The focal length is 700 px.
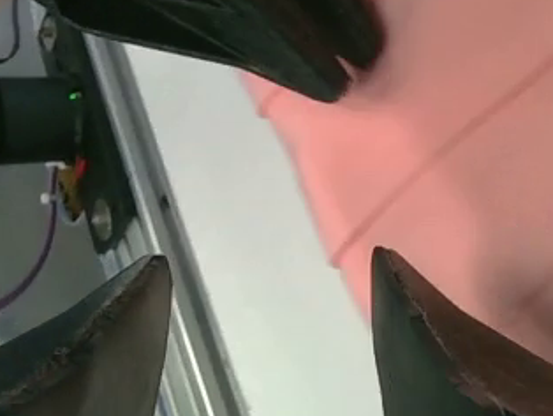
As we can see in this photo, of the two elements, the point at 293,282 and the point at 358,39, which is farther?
the point at 293,282

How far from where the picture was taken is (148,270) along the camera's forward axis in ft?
0.437

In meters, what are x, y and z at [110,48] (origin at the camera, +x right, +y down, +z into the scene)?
(-0.113, -0.109, 0.473)

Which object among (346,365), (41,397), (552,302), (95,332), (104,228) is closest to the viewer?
(41,397)

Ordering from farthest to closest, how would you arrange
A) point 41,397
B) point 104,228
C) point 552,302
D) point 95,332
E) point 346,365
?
point 104,228 → point 346,365 → point 552,302 → point 95,332 → point 41,397

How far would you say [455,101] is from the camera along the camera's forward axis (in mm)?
169

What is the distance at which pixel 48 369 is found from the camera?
0.284 ft

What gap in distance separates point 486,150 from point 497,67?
2.0cm

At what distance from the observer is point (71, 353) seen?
0.092 metres

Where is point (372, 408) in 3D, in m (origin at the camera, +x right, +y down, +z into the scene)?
(0.038, 0.078, 0.276)

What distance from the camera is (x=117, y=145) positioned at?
458 millimetres

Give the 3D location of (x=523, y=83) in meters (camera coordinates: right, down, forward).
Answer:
(0.056, -0.028, 0.156)

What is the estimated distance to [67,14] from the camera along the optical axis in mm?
178

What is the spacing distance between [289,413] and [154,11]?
0.214m

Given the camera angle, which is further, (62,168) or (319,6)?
(62,168)

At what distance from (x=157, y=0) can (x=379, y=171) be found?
0.243ft

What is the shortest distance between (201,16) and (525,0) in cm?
7.6

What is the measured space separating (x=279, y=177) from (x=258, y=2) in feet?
0.544

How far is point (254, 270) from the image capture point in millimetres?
343

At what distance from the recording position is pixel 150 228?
41.9 centimetres

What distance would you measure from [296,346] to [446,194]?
0.160 m

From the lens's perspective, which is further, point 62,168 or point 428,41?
point 62,168

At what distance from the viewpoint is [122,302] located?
0.371ft
